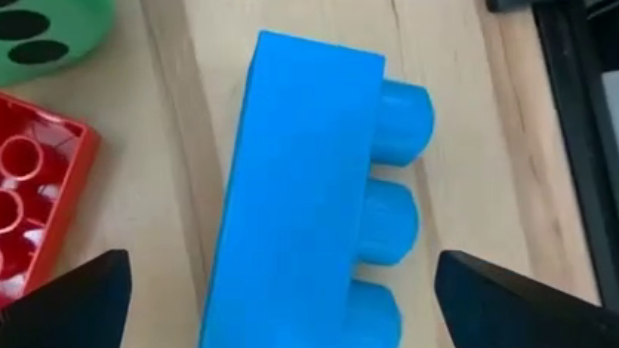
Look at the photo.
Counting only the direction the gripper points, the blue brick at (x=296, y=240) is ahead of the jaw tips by 2.7 centimeters.
